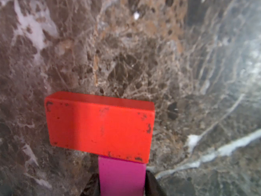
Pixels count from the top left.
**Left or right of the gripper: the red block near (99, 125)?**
Compared with the jaws, the red block near (99, 125) is off to the left.

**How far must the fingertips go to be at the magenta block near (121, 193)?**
The separation between the fingertips and the magenta block near (121, 193) measures 0.010 m.

